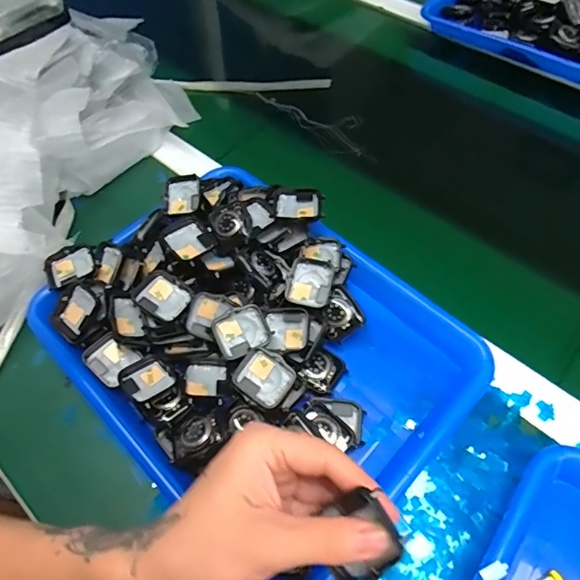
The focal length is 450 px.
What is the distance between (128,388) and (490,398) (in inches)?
11.47

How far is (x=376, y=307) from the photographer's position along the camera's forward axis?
38.7 centimetres

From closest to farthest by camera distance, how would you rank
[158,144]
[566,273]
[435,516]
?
[435,516], [158,144], [566,273]

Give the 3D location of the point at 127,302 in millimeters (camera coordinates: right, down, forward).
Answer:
(-138, 10, 383)

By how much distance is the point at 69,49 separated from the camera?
413 mm

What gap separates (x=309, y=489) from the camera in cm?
26.2

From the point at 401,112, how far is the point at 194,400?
0.78m

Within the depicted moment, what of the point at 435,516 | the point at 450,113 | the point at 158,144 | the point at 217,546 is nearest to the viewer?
the point at 217,546

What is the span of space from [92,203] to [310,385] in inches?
12.64

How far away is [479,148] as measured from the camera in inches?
37.72

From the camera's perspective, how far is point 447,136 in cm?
94.5

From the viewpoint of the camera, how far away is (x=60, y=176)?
18.42 inches

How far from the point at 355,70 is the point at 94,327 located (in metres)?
0.71

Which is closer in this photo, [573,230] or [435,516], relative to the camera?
[435,516]

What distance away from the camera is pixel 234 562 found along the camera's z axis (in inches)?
8.14

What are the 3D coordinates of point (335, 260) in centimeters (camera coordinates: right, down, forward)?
(4.0, -2.6, 39.2)

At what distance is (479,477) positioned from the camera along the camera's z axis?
0.33 m

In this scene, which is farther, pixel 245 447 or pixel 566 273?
pixel 566 273

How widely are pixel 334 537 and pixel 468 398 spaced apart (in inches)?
6.77

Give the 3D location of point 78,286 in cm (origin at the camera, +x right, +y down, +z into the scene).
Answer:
(-18.1, -0.3, 38.4)

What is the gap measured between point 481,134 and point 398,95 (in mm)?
201

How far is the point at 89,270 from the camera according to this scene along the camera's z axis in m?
0.39

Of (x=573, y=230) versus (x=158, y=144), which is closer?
(x=158, y=144)
